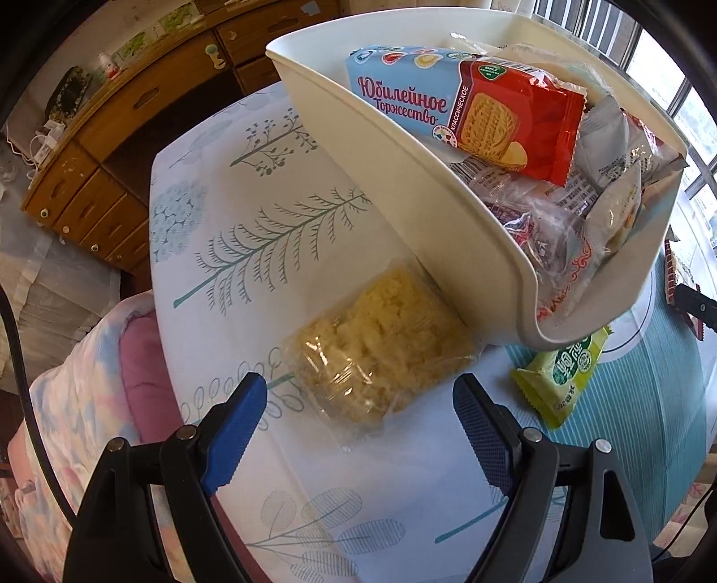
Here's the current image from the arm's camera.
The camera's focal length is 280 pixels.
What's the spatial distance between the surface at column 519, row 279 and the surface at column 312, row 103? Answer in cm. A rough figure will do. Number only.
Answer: 15
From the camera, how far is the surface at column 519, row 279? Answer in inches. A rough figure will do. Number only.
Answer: 3
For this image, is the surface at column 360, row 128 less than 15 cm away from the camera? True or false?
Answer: true
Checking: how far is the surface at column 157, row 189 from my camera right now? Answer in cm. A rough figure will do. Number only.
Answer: 21
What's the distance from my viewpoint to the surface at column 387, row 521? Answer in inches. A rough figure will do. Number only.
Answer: 5
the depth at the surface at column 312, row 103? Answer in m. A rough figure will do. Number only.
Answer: 0.13
